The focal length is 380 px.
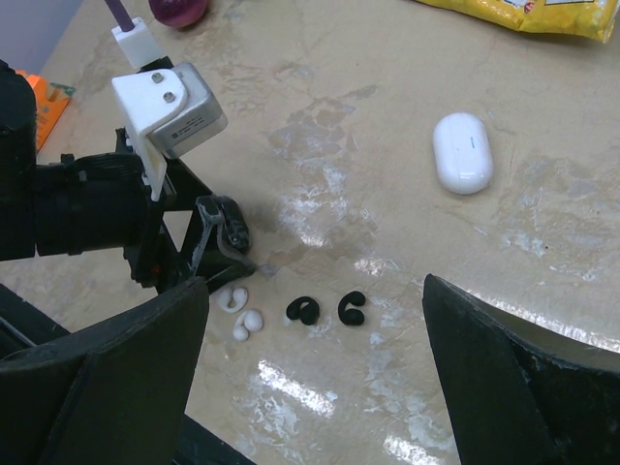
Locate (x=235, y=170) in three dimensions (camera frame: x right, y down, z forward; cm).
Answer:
(-8.3, -6.8, 38.7)

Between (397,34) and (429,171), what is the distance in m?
0.154

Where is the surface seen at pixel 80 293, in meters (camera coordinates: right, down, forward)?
(-0.260, 0.060, 0.415)

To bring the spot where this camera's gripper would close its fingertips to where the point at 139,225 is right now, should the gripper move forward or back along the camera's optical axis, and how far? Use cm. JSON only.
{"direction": "forward", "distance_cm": 9.8}

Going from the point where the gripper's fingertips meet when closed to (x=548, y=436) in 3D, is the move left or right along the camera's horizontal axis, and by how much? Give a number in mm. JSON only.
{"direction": "right", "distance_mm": 43}

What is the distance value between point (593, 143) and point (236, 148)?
0.310m

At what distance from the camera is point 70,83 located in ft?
1.840

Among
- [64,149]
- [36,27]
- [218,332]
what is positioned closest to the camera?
[218,332]

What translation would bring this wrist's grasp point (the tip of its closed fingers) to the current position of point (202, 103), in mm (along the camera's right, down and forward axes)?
(-60, -91, 55)

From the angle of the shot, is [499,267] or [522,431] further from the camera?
[499,267]

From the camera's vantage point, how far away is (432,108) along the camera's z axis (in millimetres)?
327

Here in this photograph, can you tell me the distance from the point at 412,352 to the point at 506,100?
21.3 centimetres

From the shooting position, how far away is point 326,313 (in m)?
0.305

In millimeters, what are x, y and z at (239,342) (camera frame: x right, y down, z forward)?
(-67, 89, 326)

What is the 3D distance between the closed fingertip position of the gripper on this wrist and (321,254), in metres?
0.174

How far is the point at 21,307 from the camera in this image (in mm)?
444

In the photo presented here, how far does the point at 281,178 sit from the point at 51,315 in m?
0.305

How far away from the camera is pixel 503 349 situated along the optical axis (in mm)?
84

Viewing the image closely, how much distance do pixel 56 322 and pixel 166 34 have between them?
0.388m

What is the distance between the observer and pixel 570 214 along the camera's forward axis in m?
0.262

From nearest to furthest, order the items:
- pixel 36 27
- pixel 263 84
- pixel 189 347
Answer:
1. pixel 189 347
2. pixel 263 84
3. pixel 36 27

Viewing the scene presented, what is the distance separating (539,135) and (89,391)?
0.320m

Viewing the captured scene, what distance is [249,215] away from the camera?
363 millimetres

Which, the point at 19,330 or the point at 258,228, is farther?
the point at 19,330

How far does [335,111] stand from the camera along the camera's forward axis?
0.364 metres

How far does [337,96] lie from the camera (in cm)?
36.8

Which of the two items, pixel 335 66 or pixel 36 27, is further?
pixel 36 27
